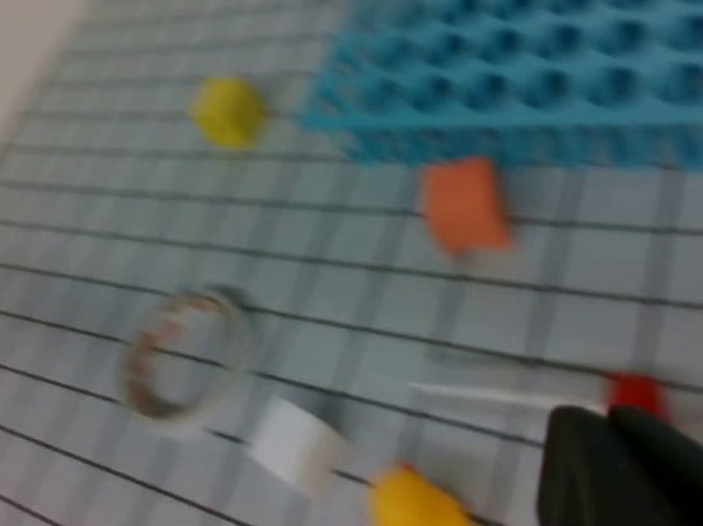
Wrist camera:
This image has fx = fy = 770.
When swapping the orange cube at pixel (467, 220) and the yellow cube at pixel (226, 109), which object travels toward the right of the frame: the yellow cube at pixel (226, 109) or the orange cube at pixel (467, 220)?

The yellow cube.

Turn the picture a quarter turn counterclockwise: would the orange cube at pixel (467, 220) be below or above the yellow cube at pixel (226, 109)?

Above.

